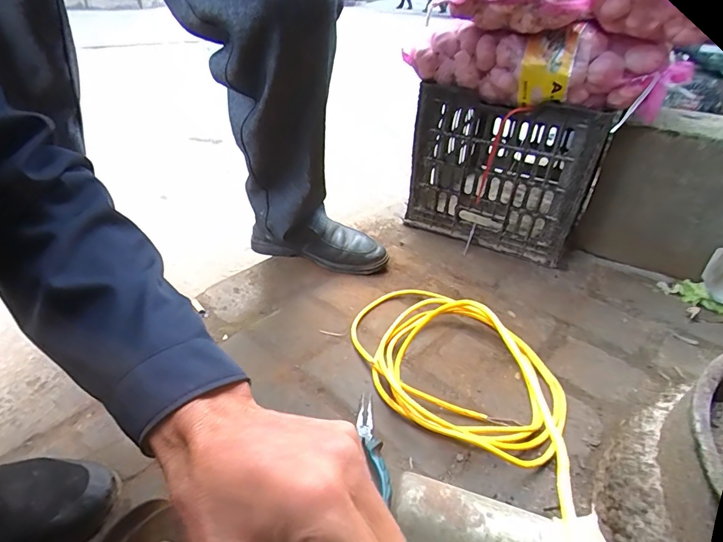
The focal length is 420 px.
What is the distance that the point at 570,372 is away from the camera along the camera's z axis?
60.5 centimetres

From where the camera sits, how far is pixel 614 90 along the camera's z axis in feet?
2.036

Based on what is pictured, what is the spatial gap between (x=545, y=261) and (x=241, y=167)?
5.063 feet

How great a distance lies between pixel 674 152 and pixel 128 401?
2.766ft

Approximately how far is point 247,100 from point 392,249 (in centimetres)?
43.6

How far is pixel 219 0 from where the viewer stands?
434 mm

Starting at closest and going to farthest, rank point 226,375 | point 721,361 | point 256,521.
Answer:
1. point 256,521
2. point 226,375
3. point 721,361

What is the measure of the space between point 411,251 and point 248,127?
0.436 meters

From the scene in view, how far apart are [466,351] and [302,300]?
28.7cm

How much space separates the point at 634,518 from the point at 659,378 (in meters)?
0.307

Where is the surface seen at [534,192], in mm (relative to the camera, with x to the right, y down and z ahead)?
(440, -200, 1073)

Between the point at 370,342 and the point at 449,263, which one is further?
the point at 449,263

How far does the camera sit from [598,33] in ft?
1.951

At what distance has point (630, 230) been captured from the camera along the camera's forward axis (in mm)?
834

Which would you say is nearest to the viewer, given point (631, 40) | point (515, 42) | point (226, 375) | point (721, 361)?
point (226, 375)

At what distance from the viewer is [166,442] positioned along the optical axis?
0.209 metres

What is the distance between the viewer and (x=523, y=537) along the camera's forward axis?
24.7 centimetres

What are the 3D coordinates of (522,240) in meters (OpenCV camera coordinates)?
(0.321, -0.060, 0.842)

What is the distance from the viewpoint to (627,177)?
75.1 cm

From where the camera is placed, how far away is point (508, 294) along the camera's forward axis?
756 mm

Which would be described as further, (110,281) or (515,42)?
(515,42)

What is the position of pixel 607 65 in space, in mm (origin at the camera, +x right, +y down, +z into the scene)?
(354, -295, 607)

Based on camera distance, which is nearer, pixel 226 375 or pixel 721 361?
pixel 226 375
